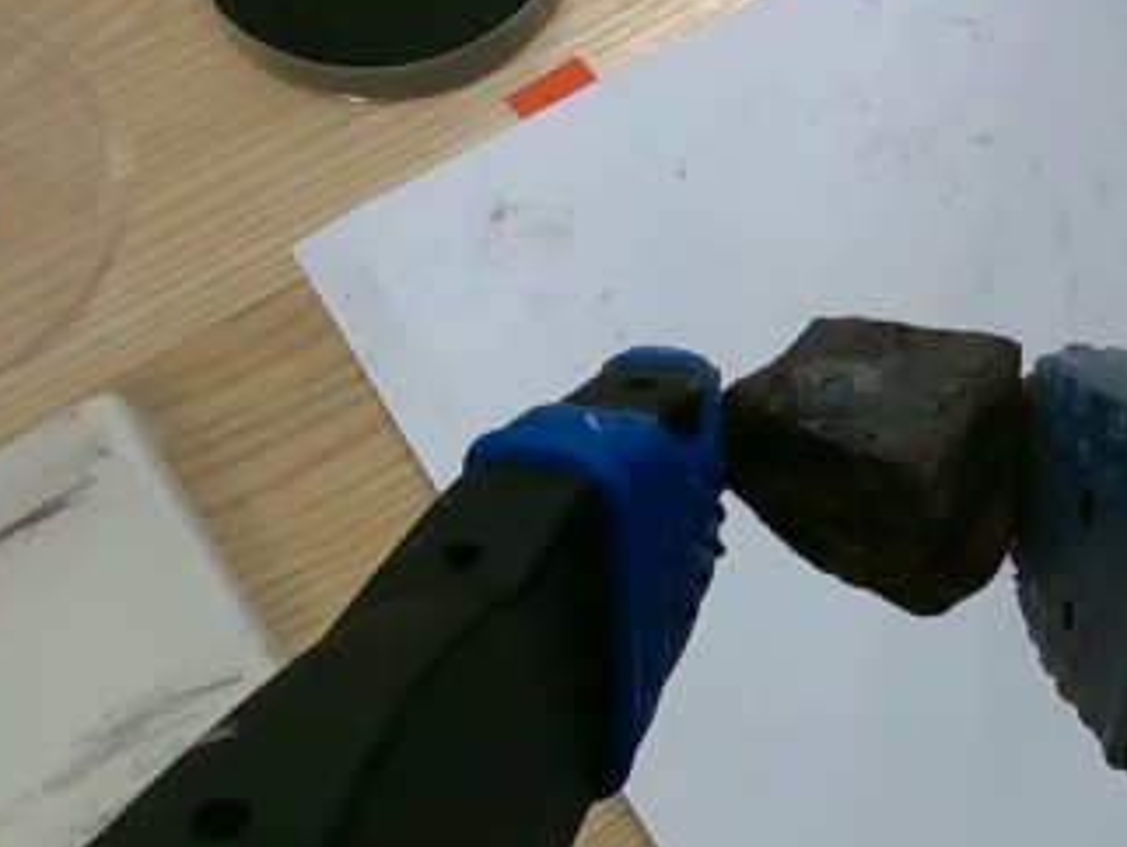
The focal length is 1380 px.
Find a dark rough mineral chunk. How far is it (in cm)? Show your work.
Pixel: (876, 439)
Opposite edges: (855, 581), (887, 324)
Apparent size = √((887 − 855)² + (581 − 324)²) = 259 px
Real size ≈ 2.8 cm
Distance = focal length × real size / apparent size = 1380 × 2.8 / 259 = 14.9 cm
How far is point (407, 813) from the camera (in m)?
0.085
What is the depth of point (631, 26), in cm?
31.7
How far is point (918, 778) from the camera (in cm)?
26.4
